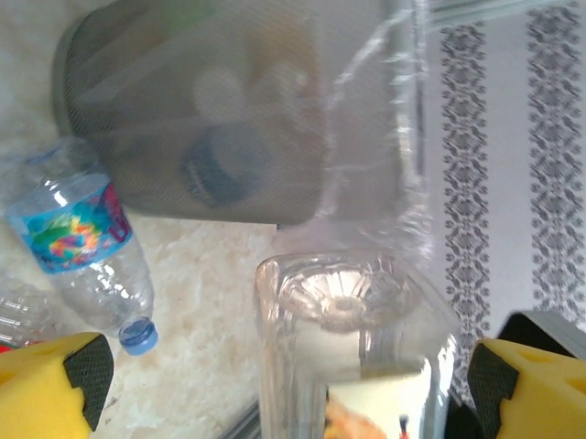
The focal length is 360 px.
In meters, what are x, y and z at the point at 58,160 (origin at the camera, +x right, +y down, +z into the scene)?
(-0.153, -0.041, 0.238)

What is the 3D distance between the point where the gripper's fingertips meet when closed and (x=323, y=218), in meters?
0.139

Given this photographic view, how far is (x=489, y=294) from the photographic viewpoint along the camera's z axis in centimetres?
62.4

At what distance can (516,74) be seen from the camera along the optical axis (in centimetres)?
61.2

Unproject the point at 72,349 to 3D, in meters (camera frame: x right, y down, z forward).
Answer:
(-0.047, 0.028, 0.079)

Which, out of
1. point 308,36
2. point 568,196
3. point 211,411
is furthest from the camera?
point 568,196

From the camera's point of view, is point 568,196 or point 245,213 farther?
point 568,196

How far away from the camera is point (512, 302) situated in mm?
611

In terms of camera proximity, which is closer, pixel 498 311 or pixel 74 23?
pixel 74 23

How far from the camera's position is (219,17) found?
8.68 inches

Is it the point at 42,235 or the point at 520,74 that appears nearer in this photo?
the point at 42,235

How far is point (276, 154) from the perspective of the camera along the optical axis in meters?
0.231

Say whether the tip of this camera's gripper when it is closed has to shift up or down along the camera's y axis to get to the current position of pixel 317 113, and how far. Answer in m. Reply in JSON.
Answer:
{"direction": "up", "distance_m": 0.093}

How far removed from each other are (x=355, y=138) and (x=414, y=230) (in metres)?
0.074

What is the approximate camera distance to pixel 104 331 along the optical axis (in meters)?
0.325

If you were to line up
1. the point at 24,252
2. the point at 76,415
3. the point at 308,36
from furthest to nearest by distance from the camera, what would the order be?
1. the point at 24,252
2. the point at 308,36
3. the point at 76,415

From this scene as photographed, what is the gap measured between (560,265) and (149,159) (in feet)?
2.118

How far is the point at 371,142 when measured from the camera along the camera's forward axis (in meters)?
0.188

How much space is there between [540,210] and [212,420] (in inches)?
24.08

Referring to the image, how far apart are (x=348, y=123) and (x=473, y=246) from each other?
0.546 meters

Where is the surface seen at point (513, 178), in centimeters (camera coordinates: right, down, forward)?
(38.8, -7.5, 61.3)

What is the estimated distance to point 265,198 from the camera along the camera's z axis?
0.852 feet

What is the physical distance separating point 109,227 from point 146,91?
10.1 cm

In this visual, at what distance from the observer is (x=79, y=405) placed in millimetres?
81

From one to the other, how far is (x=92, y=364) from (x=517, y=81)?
2.431 ft

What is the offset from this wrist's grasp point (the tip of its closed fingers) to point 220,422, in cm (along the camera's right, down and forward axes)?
(-9.6, 25.1, 41.7)

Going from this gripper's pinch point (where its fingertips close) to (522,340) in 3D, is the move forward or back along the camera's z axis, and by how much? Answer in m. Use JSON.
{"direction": "forward", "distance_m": 0.068}
